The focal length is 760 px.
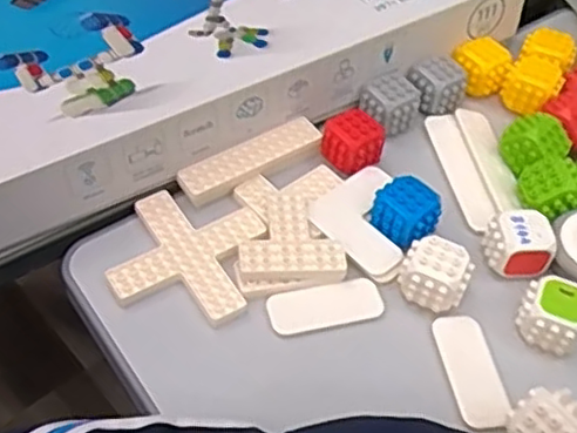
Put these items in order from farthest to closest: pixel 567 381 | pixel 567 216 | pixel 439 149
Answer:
pixel 439 149
pixel 567 216
pixel 567 381

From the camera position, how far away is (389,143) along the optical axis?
1.759 feet

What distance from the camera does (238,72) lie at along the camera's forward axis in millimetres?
493

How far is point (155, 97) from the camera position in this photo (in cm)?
47.0

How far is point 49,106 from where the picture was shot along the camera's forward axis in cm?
45.8

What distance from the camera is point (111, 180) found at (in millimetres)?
463

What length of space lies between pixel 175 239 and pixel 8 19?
20.3 cm

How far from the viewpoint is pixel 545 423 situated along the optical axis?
1.257 ft

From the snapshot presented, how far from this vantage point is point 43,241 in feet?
1.510

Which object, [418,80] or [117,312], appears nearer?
[117,312]

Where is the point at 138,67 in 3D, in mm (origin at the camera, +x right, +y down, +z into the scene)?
(-98, -98, 489)

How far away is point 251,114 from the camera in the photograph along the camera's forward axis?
0.499 meters

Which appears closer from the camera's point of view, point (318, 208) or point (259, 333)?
point (259, 333)

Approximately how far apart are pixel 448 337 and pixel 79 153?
239 mm

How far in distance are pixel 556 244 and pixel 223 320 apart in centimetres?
20.0

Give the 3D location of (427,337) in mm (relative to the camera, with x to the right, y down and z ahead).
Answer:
(79, 69, 448)

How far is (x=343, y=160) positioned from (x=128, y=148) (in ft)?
0.471

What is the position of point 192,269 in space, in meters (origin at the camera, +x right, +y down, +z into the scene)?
(-0.058, 0.032, 0.454)

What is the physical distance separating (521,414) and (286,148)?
0.221 metres

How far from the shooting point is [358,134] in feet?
1.650

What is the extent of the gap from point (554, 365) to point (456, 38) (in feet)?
0.838

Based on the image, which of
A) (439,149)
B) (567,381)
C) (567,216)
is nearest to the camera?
(567,381)

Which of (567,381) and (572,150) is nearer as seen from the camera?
(567,381)
